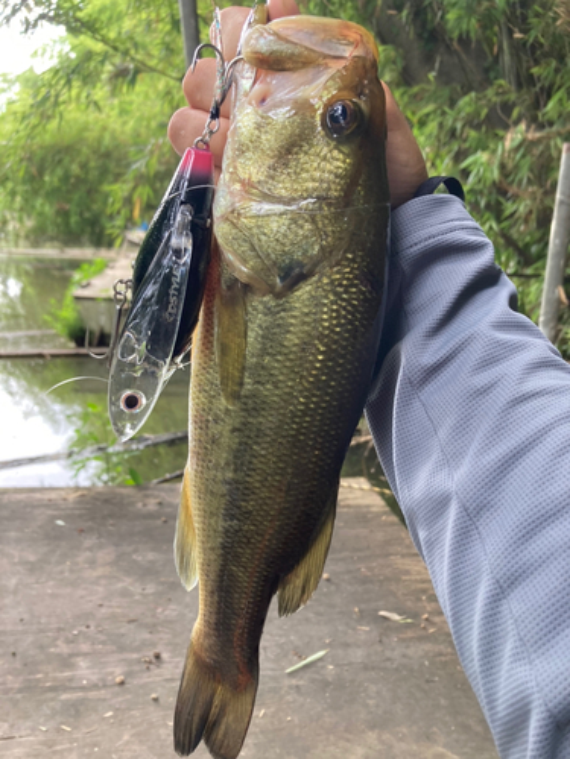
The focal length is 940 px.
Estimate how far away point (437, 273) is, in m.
0.400
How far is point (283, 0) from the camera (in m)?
0.395
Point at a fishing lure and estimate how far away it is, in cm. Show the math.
Location: (166, 280)
Opposite edges: (123, 440), (218, 15)
Apparent size = √((218 - 123)² + (440 - 15)²) = 435 px
Physical size ≈ 17.5 cm
Depth = focal length · physical size / apparent size = 940 · 17.5 / 435 = 37.8 cm
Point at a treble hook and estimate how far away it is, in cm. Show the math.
Location: (218, 90)
Opposite edges: (207, 146), (219, 47)
Apparent size = √((219 - 207)² + (146 - 47)²) = 100 px
Physical size ≈ 4.0 cm
Depth = focal length · physical size / apparent size = 940 · 4.0 / 100 = 37.6 cm
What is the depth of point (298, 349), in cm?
37.9
